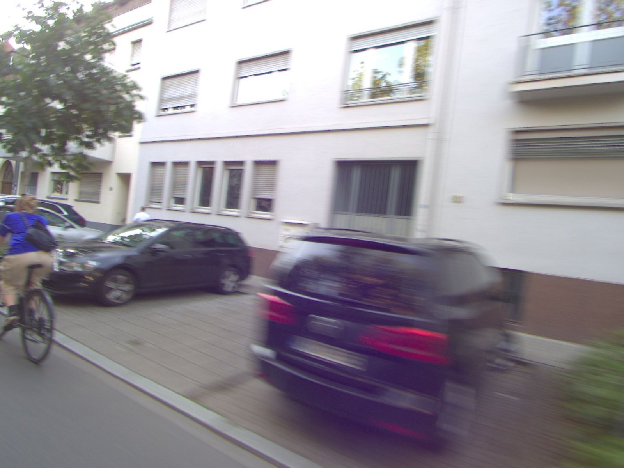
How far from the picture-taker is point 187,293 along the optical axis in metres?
8.24

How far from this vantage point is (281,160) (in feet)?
37.8

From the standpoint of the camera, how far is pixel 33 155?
9.21 meters

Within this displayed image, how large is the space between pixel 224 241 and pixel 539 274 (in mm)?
6506

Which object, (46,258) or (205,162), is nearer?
(46,258)

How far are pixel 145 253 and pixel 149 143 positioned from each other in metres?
9.87

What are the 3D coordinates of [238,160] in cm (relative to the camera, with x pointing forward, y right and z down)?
(1252, -239, -231)

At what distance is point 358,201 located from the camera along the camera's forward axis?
1224cm

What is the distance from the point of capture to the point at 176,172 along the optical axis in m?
14.4

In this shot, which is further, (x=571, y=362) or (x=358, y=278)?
(x=571, y=362)

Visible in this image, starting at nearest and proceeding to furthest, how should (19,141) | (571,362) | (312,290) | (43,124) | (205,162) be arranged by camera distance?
(312,290)
(571,362)
(19,141)
(43,124)
(205,162)

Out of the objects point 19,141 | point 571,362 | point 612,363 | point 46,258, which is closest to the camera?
point 612,363

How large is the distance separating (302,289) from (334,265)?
0.72 m

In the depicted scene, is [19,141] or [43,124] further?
[43,124]

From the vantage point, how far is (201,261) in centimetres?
785

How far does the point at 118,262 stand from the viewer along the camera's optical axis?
249 inches

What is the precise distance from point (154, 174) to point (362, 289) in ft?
46.4

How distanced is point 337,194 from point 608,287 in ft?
21.0

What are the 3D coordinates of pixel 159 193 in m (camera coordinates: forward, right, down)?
(14.88, -5.92, -1.50)

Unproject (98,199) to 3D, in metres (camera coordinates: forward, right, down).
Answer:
(17.25, -9.63, -1.51)

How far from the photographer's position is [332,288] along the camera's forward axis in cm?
334

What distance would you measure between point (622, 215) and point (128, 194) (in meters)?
17.0

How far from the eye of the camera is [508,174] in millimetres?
8213
